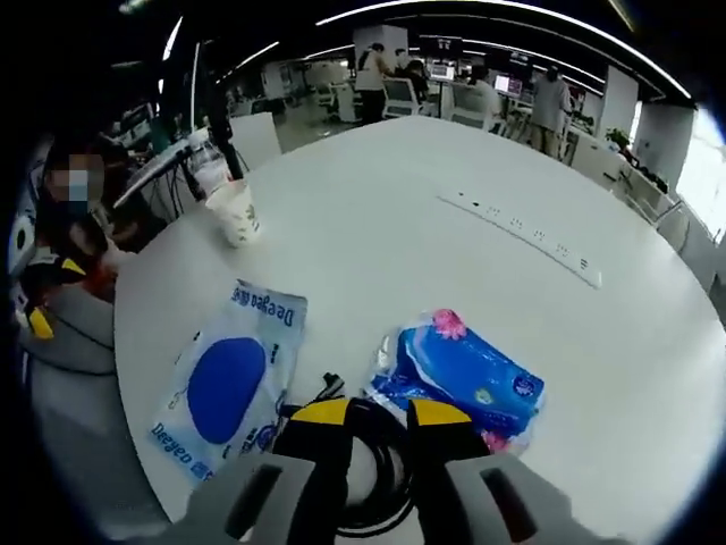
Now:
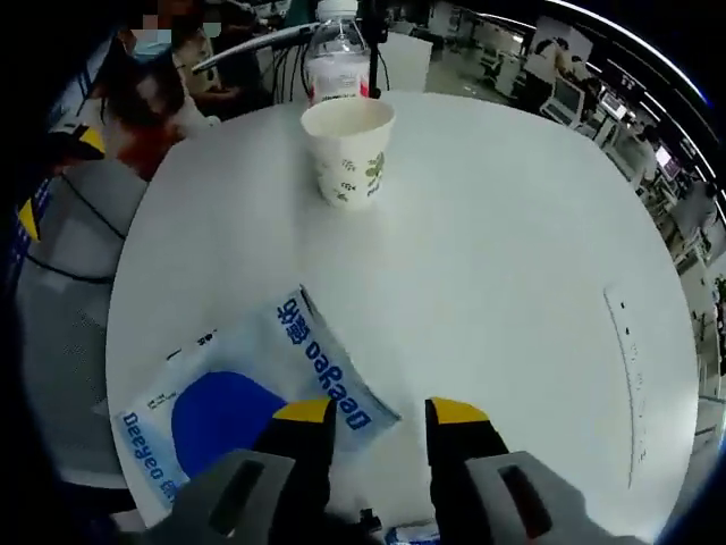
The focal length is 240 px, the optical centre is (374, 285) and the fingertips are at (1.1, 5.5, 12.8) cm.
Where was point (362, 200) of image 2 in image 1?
[253, 235]
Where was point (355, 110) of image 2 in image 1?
[231, 188]
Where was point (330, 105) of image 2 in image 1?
[216, 192]
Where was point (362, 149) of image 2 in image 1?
[240, 206]
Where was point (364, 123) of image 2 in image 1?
[237, 194]
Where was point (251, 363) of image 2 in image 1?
[229, 333]
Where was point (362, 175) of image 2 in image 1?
[246, 220]
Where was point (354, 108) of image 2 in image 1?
[229, 189]
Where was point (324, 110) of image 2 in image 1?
[215, 196]
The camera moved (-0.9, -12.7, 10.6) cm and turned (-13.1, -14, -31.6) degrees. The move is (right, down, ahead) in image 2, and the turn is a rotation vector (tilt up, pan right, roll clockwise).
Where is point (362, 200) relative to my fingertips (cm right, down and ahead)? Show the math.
Match in image 1: (253, 235)
Lens distortion: too large to triangulate
Depth ≈ 19.2 cm
Right of the camera ≈ -1.0 cm
Down from the camera ≈ -7.1 cm
Offset = (right, down, depth) − fingertips = (-1.0, -7.1, 19.2) − (1.1, 5.5, 12.8) = (-2.1, -12.6, 6.4) cm
Between the fingers? no
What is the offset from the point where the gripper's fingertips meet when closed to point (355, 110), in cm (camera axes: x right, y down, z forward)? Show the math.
Match in image 1: (231, 188)
Lens distortion: too large to triangulate
Depth ≈ 15.7 cm
Right of the camera ≈ -1.5 cm
Down from the camera ≈ -14.2 cm
Offset = (right, down, depth) − fingertips = (-1.5, -14.2, 15.7) − (1.1, 5.5, 12.8) = (-2.6, -19.7, 2.9) cm
Between the fingers? no
